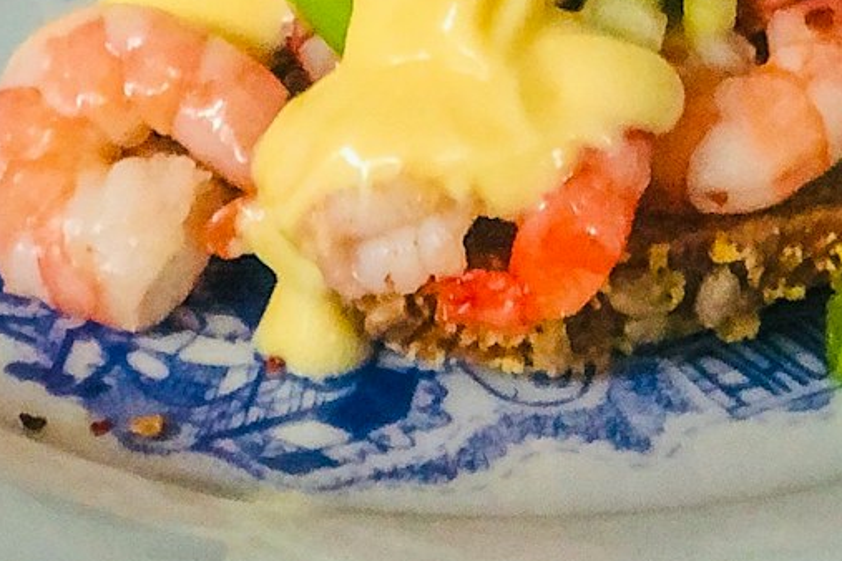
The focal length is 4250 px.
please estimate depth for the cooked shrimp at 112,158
46.3 cm
